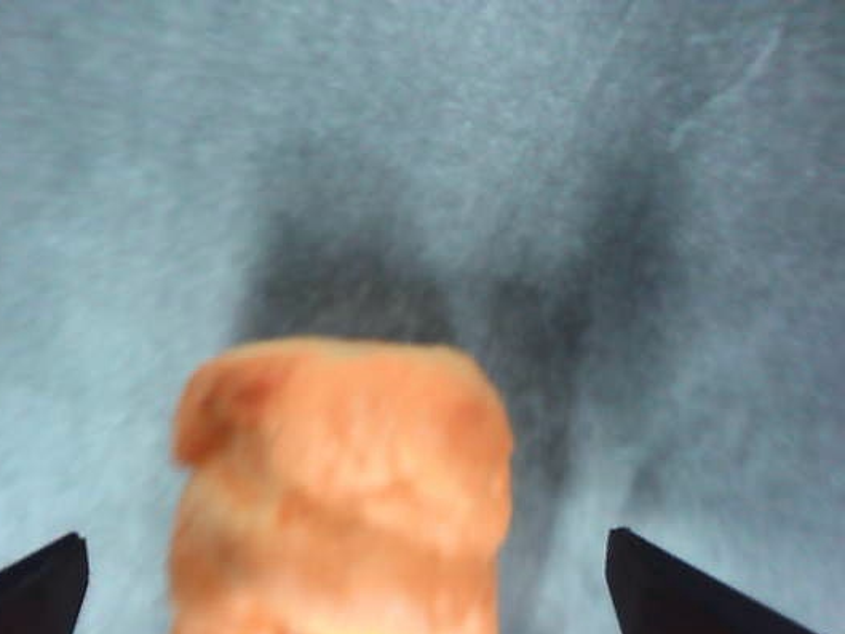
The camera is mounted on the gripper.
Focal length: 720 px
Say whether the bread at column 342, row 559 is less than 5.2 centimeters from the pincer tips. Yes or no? Yes
